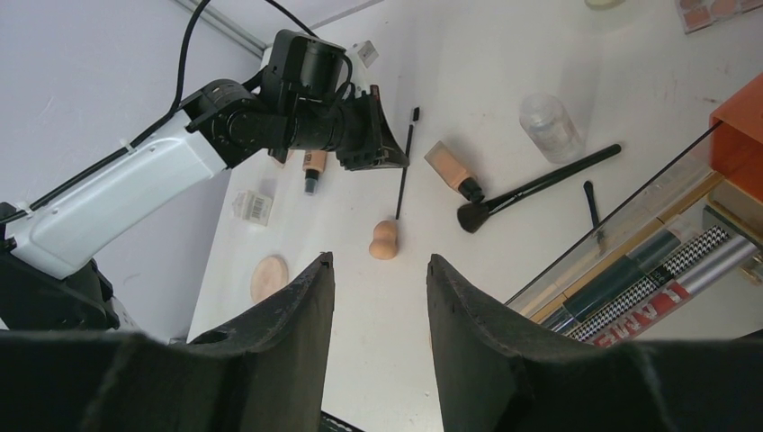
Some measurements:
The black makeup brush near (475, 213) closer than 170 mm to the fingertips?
no

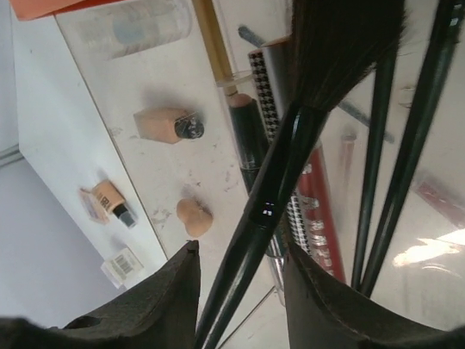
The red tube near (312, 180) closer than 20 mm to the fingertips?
no

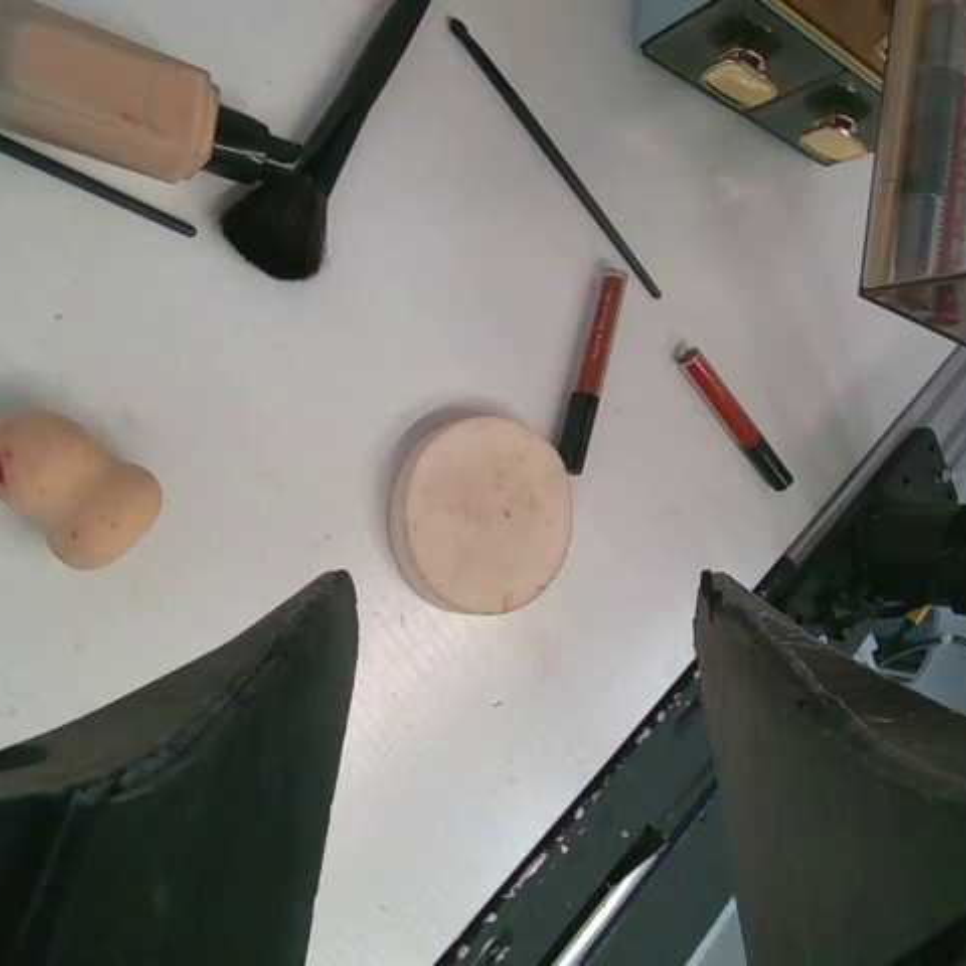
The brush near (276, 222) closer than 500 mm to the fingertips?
yes

